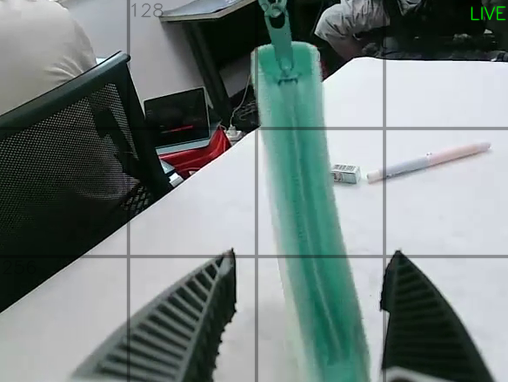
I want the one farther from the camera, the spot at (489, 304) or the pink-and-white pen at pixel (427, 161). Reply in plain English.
Looks like the pink-and-white pen at pixel (427, 161).
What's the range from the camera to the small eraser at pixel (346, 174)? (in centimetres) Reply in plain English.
Its depth is about 47.2 cm.
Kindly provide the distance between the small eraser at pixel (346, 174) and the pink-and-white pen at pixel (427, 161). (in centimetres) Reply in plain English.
Straight line: 9.1 cm.
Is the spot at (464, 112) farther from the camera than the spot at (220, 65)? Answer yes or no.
No.
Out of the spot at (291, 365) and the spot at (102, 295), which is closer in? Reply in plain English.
The closer one is the spot at (291, 365).
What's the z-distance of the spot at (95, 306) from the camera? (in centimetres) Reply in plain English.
Close to 44.3 cm.
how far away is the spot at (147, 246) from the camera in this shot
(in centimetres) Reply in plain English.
50.0 cm from the camera.
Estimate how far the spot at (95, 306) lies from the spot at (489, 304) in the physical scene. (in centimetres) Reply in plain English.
It's about 38.5 cm.
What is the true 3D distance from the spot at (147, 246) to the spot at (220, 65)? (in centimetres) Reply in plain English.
I get 183.9 cm.
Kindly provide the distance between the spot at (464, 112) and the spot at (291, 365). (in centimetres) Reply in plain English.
~40.3 cm
